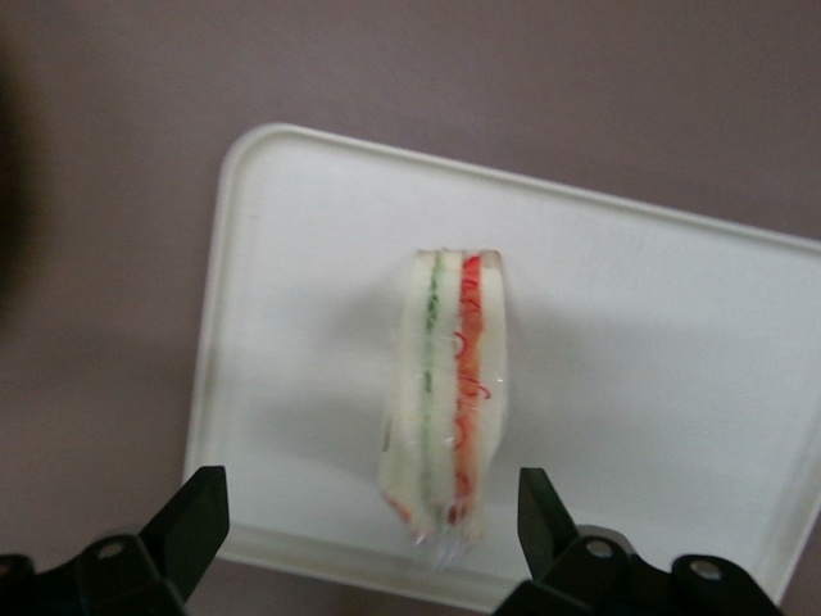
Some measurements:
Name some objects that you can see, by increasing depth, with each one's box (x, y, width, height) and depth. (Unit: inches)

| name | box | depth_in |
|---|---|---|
| wrapped sandwich | [378, 250, 129, 312] | 10.1 |
| white plastic tray | [187, 124, 634, 486] | 11.3 |

